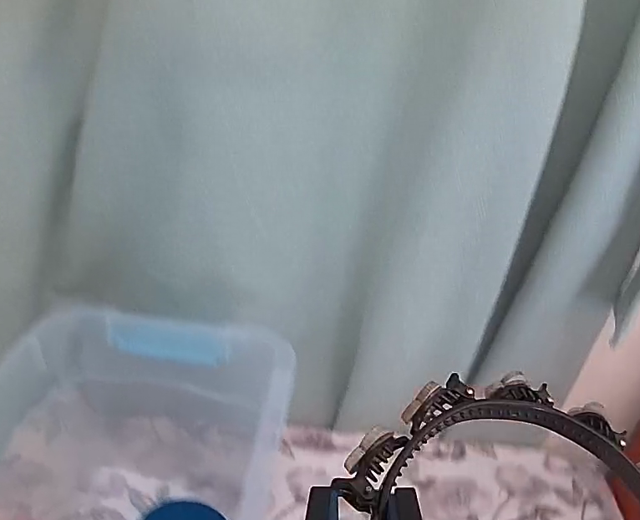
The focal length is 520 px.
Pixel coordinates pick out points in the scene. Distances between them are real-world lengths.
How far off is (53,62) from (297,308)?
28.5cm

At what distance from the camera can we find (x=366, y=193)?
0.396 m

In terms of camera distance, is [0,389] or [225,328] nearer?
[0,389]

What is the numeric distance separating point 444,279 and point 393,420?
170 millimetres

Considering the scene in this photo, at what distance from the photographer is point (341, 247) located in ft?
1.369

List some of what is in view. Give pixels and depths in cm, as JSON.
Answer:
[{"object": "floral bedspread", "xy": [491, 490], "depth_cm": 44.4}]

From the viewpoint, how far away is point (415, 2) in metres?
0.324

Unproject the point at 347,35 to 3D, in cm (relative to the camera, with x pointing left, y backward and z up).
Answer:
(-1.6, -33.0, 15.6)

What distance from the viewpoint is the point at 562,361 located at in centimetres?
44.3

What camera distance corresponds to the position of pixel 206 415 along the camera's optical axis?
15.58 inches

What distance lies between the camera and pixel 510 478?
461 mm

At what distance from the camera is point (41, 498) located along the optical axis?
374 millimetres

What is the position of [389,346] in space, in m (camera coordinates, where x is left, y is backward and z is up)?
(-0.058, -0.421, -0.071)

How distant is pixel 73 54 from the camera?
1.094 ft

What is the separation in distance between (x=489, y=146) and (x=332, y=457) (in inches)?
12.54

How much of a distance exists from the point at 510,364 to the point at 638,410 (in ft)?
0.645

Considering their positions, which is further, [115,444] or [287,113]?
[115,444]

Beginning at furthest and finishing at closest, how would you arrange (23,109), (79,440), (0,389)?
(79,440) → (23,109) → (0,389)
